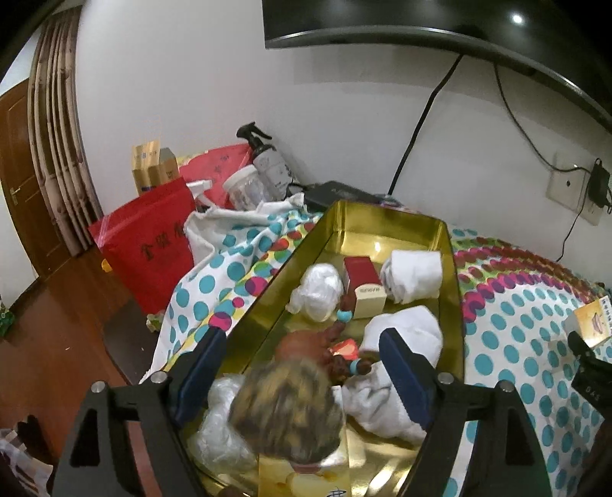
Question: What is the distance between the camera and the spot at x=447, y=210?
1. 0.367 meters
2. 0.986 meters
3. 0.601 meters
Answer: 1

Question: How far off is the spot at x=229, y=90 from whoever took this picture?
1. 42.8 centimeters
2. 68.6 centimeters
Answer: 1

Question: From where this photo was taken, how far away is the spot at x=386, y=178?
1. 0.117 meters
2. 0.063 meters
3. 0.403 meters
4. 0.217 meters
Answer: 3

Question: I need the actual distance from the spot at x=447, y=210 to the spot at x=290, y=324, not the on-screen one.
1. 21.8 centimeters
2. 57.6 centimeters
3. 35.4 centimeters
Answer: 3

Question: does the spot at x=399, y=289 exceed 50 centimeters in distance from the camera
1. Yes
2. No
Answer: 2

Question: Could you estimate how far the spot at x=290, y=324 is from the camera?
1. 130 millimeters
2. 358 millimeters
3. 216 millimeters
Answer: 3

